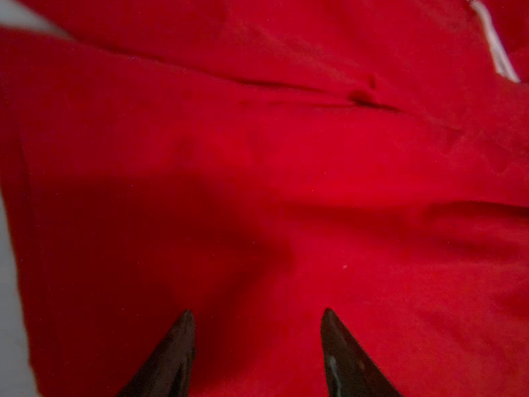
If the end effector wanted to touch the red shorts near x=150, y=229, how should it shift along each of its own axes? 47 mm left, 26 mm up and 24 mm forward
